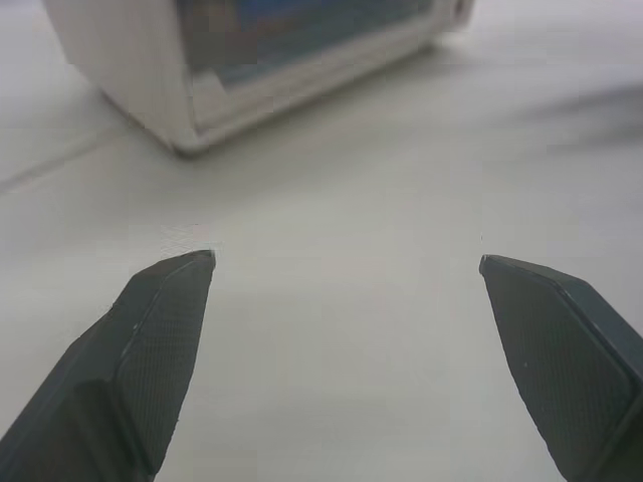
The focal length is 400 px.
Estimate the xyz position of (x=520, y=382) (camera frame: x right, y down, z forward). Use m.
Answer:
(0.042, 0.029, 0.082)

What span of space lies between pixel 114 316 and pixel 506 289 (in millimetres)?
81

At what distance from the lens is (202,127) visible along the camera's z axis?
0.738 feet

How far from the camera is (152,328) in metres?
0.066

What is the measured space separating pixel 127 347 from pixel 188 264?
28 mm

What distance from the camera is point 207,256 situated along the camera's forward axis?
0.097 m

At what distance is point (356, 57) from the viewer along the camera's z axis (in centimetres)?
26.9

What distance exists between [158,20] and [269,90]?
0.244 ft

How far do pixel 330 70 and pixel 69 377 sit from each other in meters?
0.247

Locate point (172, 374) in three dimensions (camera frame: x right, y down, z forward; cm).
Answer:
(-2.8, 2.5, 7.3)

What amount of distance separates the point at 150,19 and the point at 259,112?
0.078m

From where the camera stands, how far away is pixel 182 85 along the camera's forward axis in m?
0.202

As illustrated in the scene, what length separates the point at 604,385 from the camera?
6.0cm

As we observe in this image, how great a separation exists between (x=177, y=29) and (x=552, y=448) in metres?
0.210

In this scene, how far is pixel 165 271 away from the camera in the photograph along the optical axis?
0.077m

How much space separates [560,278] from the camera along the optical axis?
76 millimetres

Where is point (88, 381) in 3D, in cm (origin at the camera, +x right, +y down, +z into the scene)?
(-3.3, 2.0, 5.6)

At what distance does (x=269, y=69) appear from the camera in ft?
0.758
